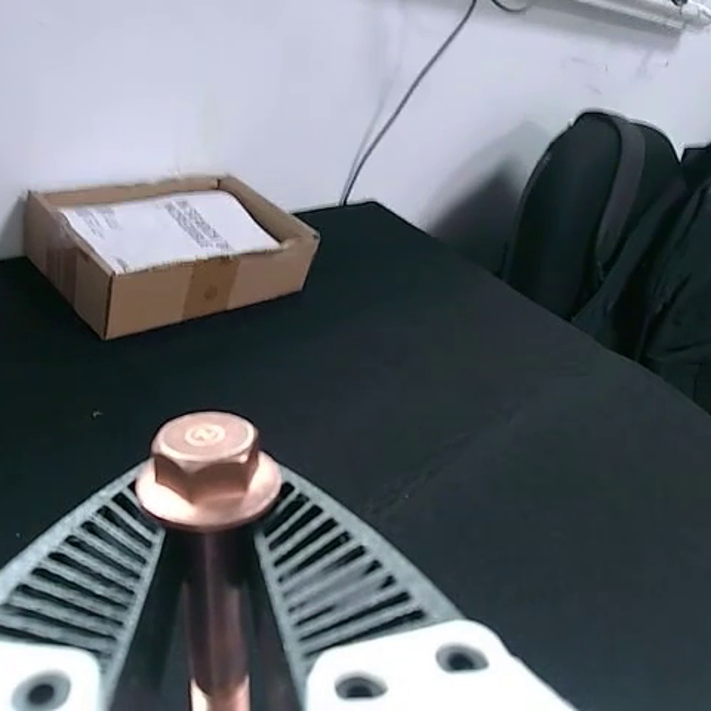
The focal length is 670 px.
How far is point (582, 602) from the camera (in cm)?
42.4
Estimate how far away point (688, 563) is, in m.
0.49
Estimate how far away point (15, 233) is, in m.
0.51
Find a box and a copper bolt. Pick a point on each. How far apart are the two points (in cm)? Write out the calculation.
Box: at (119, 304), depth ≈ 46.2 cm
Copper bolt: at (208, 482), depth ≈ 10.6 cm
Difference across the image ≈ 10.8 cm
Depth difference = 46.2 − 10.6 = 35.6 cm
Distance = √(difference across the image² + depth difference²) = √(10.8² + 35.6²) = 37.2 cm
